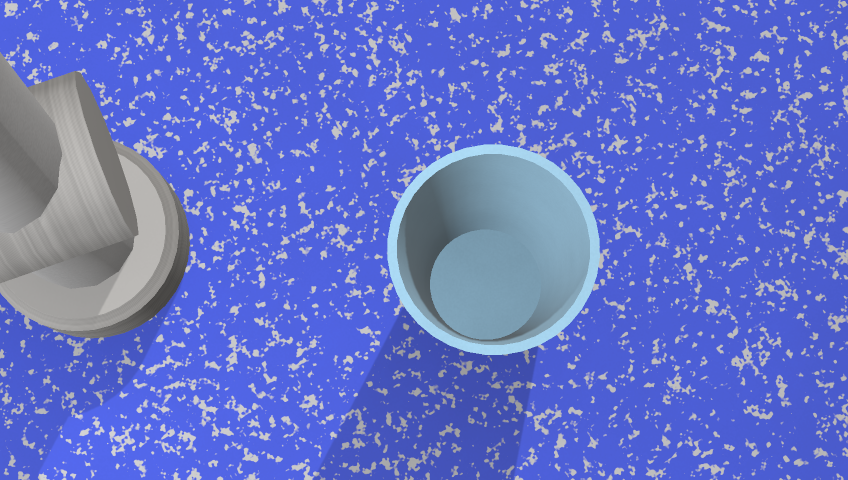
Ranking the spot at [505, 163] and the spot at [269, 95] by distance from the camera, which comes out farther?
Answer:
the spot at [269, 95]
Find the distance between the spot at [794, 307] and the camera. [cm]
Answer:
about 62.8 cm
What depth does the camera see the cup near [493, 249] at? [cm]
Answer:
about 62.8 cm
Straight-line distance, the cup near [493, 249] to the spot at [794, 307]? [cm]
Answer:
about 11.1 cm
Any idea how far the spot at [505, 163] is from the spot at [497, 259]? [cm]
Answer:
about 8.4 cm
